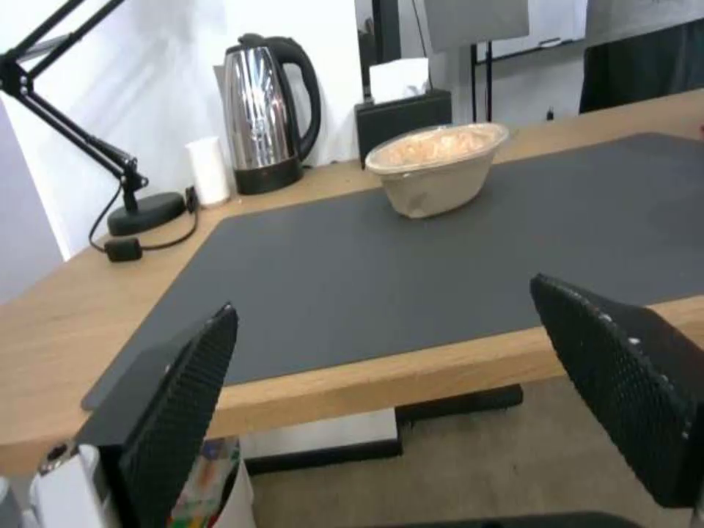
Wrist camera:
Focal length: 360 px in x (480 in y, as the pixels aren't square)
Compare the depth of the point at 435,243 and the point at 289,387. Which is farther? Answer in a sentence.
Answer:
Of the two, the point at 435,243 and the point at 289,387, the farther is the point at 435,243.
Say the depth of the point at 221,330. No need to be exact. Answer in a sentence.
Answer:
The point at 221,330 lies at roughly 10cm from the camera.
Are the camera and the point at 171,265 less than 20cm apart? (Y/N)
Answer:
N
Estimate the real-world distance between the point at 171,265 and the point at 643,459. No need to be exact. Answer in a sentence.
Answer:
Measured in 3D, the distance from the point at 171,265 to the point at 643,459 is 51cm.
